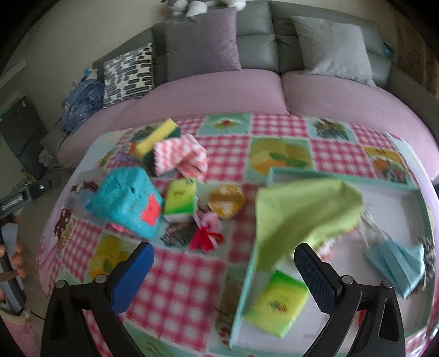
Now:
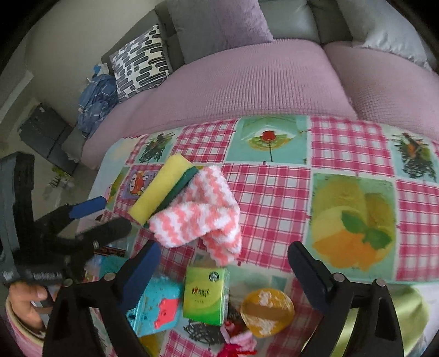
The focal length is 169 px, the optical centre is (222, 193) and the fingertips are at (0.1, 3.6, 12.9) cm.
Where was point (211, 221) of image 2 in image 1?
[191, 145]
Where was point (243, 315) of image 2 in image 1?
[209, 203]
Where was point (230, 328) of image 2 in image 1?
[200, 215]
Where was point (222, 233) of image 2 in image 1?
[196, 155]
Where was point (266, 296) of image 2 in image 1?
[225, 189]
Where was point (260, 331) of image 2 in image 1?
[223, 211]
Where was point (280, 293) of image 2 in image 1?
[234, 187]
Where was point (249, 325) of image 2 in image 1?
[214, 209]
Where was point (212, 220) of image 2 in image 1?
[191, 145]
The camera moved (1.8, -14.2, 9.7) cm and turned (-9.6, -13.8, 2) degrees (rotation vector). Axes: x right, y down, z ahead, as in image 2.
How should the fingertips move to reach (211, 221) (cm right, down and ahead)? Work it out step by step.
Same point in image 1: (191, 145)
Lens distortion: small
With the camera's turn undone = (191, 145) rotated by (9.6, 13.8, -2) degrees = (229, 114)
Disparity in y = 114 - 221 = -107 px
Pixels from centre = 114 - 193 = -79 px
Depth = (focal length * move down - pixels from centre * move ahead) / disparity = (169 * (-14.2) - (-79) * 9.7) / (-107) = (-2399.8 - (-766.3)) / (-107) = -1633.5 / (-107) = 15.3 cm
Right of the camera = (x - centre x) * depth / focal length = (211 - 222) * 15.3 / 169 = -1.0 cm
Down from the camera = (y - centre y) * depth / focal length = (221 - 193) * 15.3 / 169 = 2.5 cm
Offset = (right, down, depth) - fingertips = (-1.0, 2.5, 15.3) - (0.1, 3.6, 12.9) = (-1.1, -1.1, 2.4) cm
Between the fingers? no
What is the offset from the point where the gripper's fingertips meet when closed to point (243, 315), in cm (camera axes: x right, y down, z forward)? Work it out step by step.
Same point in image 1: (209, 203)
Lens distortion: too large to triangulate
Depth ≈ 13.1 cm
Right of the camera ≈ 2.0 cm
Down from the camera ≈ 11.7 cm
Offset = (right, down, depth) - fingertips = (2.0, 11.7, 13.1) - (0.1, 3.6, 12.9) = (1.9, 8.1, 0.2) cm
Between the fingers? no
